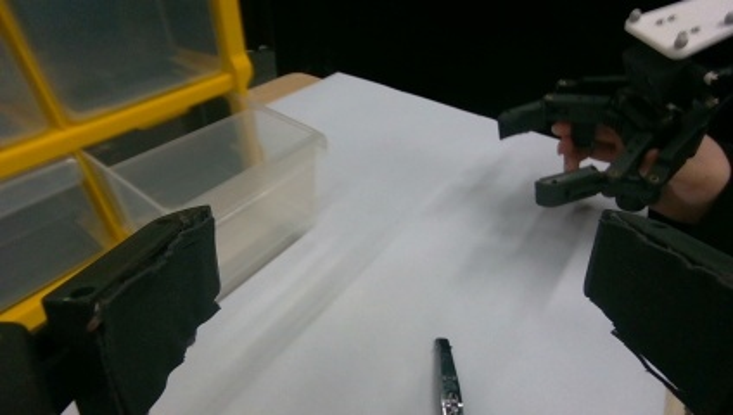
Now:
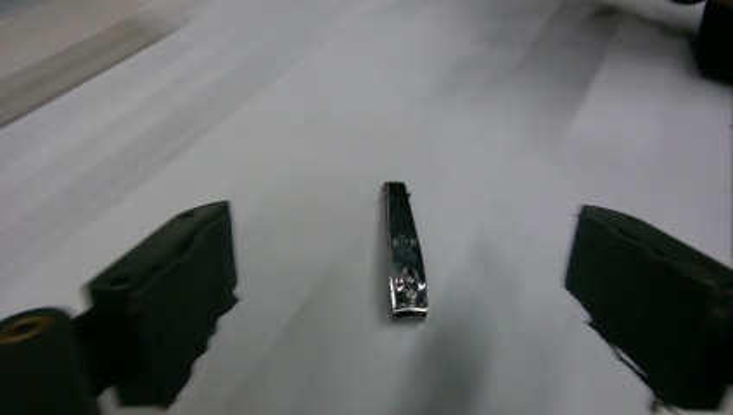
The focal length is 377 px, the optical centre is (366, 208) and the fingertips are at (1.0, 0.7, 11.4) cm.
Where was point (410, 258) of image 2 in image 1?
[453, 388]
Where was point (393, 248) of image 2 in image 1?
[443, 381]
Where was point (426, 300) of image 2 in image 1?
[463, 413]
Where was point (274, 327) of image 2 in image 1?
out of view
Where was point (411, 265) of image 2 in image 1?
[454, 392]
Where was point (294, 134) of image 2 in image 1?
[381, 303]
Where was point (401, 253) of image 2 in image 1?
[448, 384]
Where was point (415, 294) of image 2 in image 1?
[457, 409]
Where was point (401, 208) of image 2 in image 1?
[447, 356]
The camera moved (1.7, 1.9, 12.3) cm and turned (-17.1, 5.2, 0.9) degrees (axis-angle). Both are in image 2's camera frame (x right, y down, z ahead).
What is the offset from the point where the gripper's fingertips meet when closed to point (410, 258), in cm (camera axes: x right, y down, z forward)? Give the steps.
In image 1: (453, 388)
Lens distortion: small
Corrected for the turn = (453, 388) rotated by (17.1, -5.2, -0.9) degrees = (413, 261)
Shift in x = 413 - 410 = 3 px, too small to triangulate
Estimated depth ≈ 12.7 cm
Right of the camera = (x - centre x) * depth / focal length = (410 - 366) * 12.7 / 377 = 1.5 cm
Down from the camera = (y - centre y) * depth / focal length = (258 - 208) * 12.7 / 377 = 1.7 cm
Offset = (right, down, depth) - fingertips = (1.5, 1.7, 12.7) - (1.0, 0.7, 11.4) = (0.5, 1.0, 1.3) cm
Between the fingers? maybe
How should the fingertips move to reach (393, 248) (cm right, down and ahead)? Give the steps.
In image 1: (443, 381)
Lens distortion: small, but the parallax is too slight for a reliable depth
Estimated depth ≈ 13.0 cm
Right of the camera = (x - centre x) * depth / focal length = (393 - 366) * 13.0 / 377 = 0.9 cm
Down from the camera = (y - centre y) * depth / focal length = (248 - 208) * 13.0 / 377 = 1.4 cm
Offset = (right, down, depth) - fingertips = (0.9, 1.4, 13.0) - (1.0, 0.7, 11.4) = (-0.1, 0.7, 1.6) cm
Between the fingers? maybe
